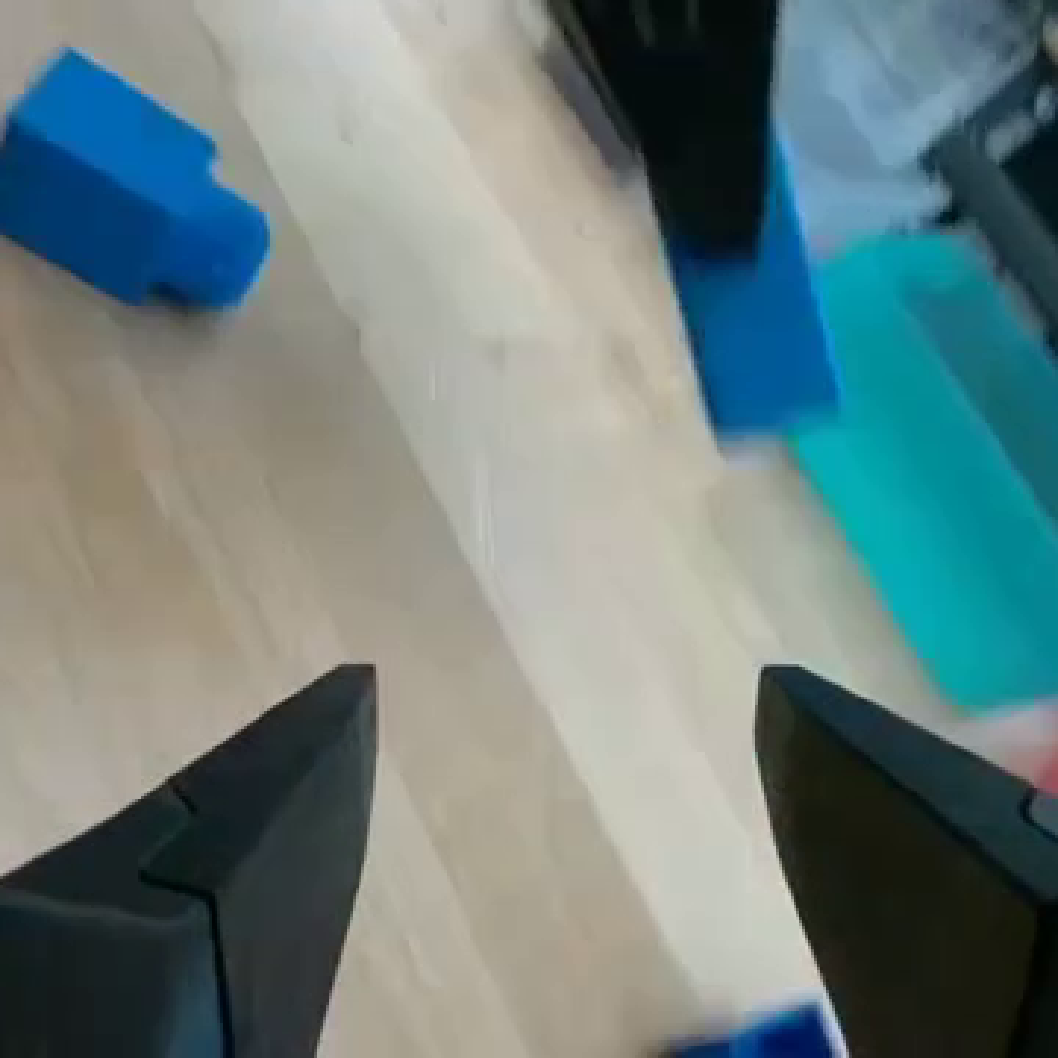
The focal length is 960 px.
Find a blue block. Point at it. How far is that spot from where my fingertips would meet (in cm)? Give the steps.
Where the fingertips would meet: at (572, 697), depth ≈ 10.9 cm
Blue block: at (107, 195), depth ≈ 20.2 cm
Forward = object depth - fingertip depth = 20.2 - 10.9 = 9.3 cm
Right of the fingertips ≈ -8.9 cm
Down from the fingertips ≈ -9.0 cm
Distance = √(forward² + right² + down²) = √(9.3² + (-8.9)² + (-9.0)²) = 15.7 cm
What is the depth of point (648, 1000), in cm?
21.3
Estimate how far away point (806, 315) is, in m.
0.18
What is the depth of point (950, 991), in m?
0.07
